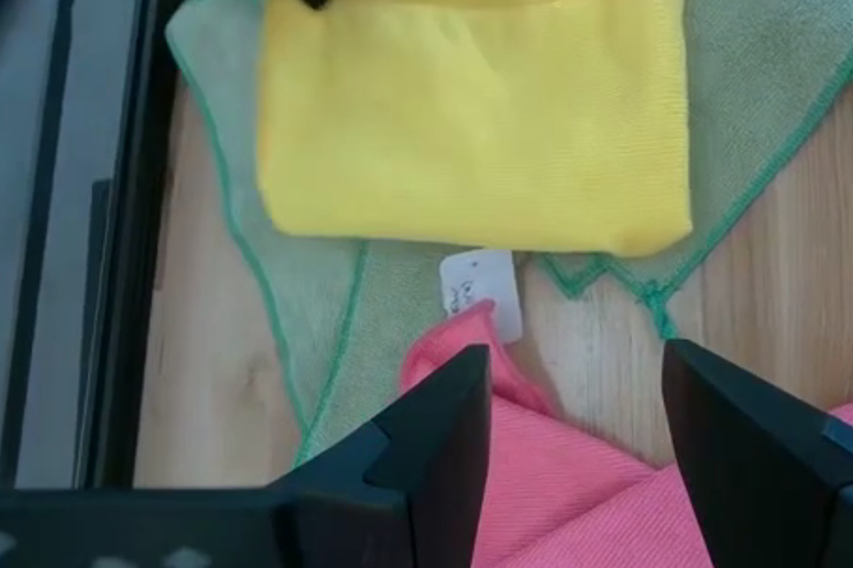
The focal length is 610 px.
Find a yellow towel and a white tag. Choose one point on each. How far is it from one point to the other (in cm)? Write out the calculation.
Yellow towel: at (471, 96), depth ≈ 28.4 cm
White tag: at (480, 269), depth ≈ 29.2 cm
Gap in the image plane ≈ 8.1 cm
Depth gap = 29.2 − 28.4 = 0.8 cm
Total distance = √(gap in the image plane² + depth gap²) = √(8.1² + 0.8²) = 8.1 cm
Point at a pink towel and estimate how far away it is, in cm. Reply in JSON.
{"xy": [589, 529], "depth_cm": 27.1}
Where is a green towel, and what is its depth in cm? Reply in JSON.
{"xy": [788, 30], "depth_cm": 26.6}
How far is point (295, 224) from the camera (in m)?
0.306
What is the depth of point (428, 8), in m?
0.303
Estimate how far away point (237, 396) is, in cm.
34.3
